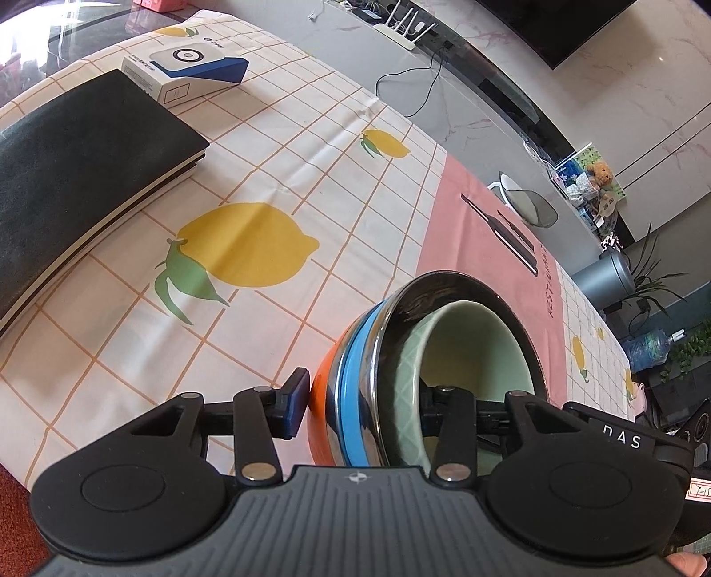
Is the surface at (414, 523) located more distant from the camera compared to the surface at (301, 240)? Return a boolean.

false

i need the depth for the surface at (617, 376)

roughly 20.7 inches

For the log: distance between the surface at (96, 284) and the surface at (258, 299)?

roughly 4.1 inches

